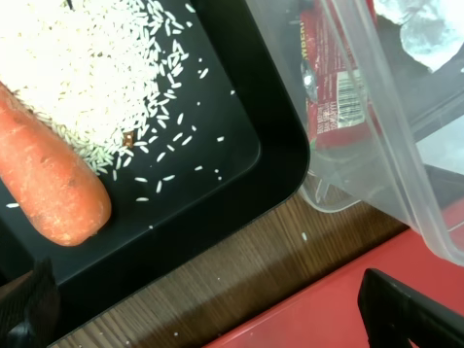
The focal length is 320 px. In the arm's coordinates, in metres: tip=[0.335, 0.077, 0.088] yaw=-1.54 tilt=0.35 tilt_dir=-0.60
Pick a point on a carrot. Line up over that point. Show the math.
Carrot: at (55, 187)
Where the gripper would land: (172, 203)
Gap right in the picture ≈ -0.055 m
Gap up in the picture ≈ 0.019 m
Picture right, in the arm's axes = (cos(yaw), sin(yaw)) = (cos(-1.54), sin(-1.54)) = (0.031, -1.000)
Picture up, in the arm's axes = (-sin(yaw), cos(yaw)) = (1.000, 0.031)
Move = gap right * picture right + gap up * picture up = -0.055 * (0.031, -1.000) + 0.019 * (1.000, 0.031) = (0.017, 0.056) m
Goal = tip + move = (0.335, 0.077) + (0.017, 0.056) = (0.352, 0.133) m
Length of the move = sqrt(0.017^2 + 0.056^2) = 0.059 m
Lined up before moving (within 0.02 m)? 0.059 >= 0.02, so no
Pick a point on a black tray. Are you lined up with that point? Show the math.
Black tray: at (160, 231)
Where the gripper would land: (172, 203)
Gap right in the picture ≈ -0.008 m
Gap up in the picture ≈ -0.017 m
Picture right, in the arm's axes = (cos(yaw), sin(yaw)) = (cos(-1.54), sin(-1.54)) = (0.031, -1.000)
Picture up, in the arm's axes = (-sin(yaw), cos(yaw)) = (1.000, 0.031)
Move = gap right * picture right + gap up * picture up = -0.008 * (0.031, -1.000) + (-0.017) * (1.000, 0.031) = (-0.017, 0.007) m
Goal = tip + move = (0.335, 0.077) + (-0.017, 0.007) = (0.318, 0.084) m
Length of the move = sqrt((-0.017)^2 + 0.007^2) = 0.018 m
Lined up (within 0.02 m)? 0.018 < 0.02, so yes
